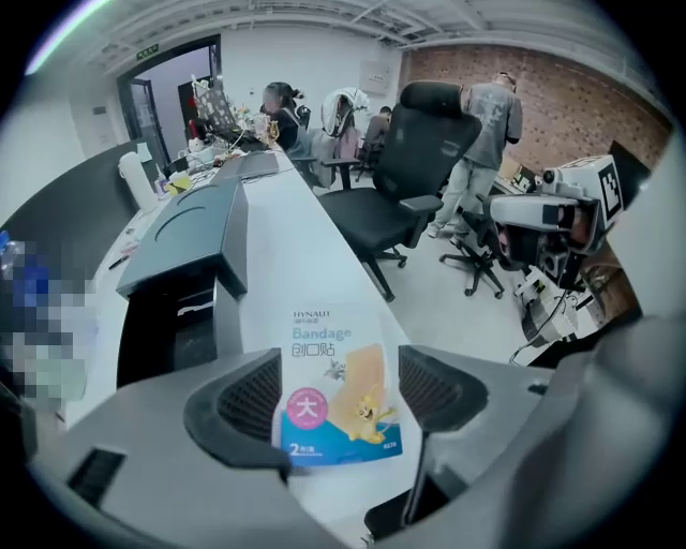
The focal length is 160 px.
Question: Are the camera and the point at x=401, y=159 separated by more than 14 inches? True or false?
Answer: True.

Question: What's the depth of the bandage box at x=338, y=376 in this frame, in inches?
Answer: About 4.5 inches.

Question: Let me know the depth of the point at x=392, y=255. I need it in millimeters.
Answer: 1166 millimeters.

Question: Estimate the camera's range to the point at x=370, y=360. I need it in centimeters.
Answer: It's roughly 12.2 centimeters from the lens.

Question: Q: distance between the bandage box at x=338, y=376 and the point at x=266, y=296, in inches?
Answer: 4.6 inches or so.

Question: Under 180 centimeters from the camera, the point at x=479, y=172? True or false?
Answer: True.

